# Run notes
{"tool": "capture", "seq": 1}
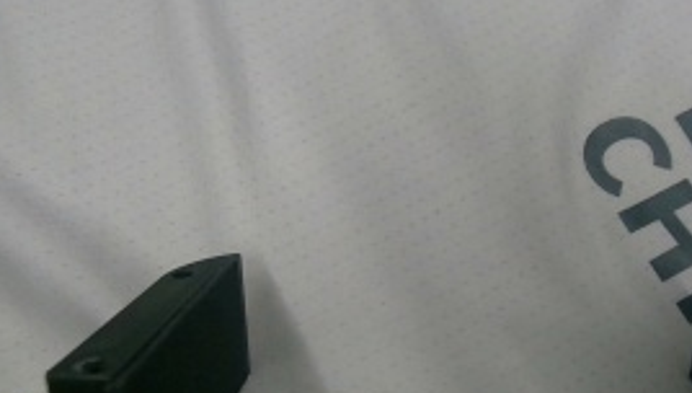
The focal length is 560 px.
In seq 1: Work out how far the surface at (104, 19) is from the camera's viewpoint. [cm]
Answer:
around 17.6 cm
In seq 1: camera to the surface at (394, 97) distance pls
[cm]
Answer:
around 15.7 cm
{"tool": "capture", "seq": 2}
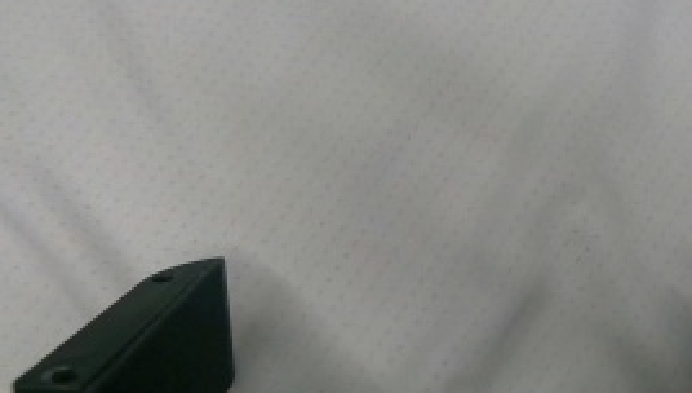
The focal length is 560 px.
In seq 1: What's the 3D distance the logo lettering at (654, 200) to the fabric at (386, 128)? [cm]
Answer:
around 7.4 cm
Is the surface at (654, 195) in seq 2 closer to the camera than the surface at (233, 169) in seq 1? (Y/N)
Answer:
Y
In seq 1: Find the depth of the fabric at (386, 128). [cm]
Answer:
around 15.5 cm
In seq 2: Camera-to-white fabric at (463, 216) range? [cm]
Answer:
around 13.4 cm
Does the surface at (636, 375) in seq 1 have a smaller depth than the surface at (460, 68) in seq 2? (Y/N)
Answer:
Y
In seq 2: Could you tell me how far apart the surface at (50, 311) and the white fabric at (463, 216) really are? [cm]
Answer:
around 10.0 cm
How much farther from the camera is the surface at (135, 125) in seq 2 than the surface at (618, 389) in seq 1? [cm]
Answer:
2.5 cm
